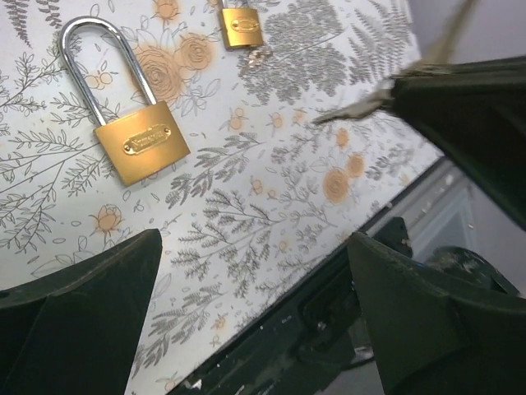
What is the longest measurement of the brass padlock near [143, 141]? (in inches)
4.6 inches.
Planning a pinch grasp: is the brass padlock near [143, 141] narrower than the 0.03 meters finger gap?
No.
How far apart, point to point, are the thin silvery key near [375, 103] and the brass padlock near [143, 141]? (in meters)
0.164 meters.
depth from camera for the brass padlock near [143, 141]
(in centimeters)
23.4 centimeters.
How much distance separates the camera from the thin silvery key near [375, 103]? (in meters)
0.137 meters.
